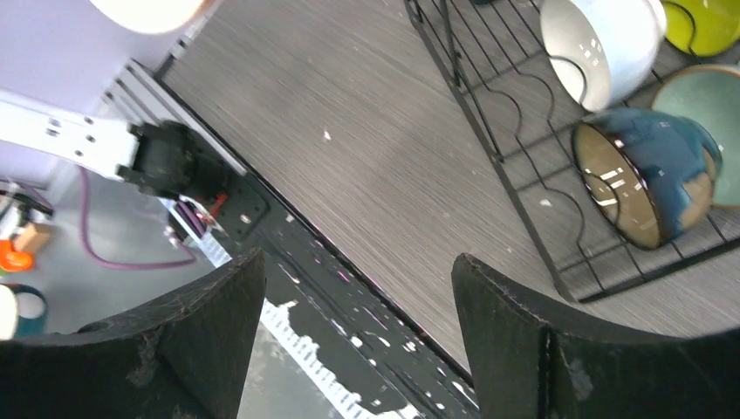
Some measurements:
the surface at (435, 37) camera range - 477 mm.
the surface at (366, 230) camera range - 465 mm.
distance from camera to the surface at (373, 62) - 501 mm.
the surface at (389, 235) observed depth - 454 mm.
depth reading for the surface at (86, 183) - 645 mm.
the surface at (277, 198) depth from viewpoint - 523 mm.
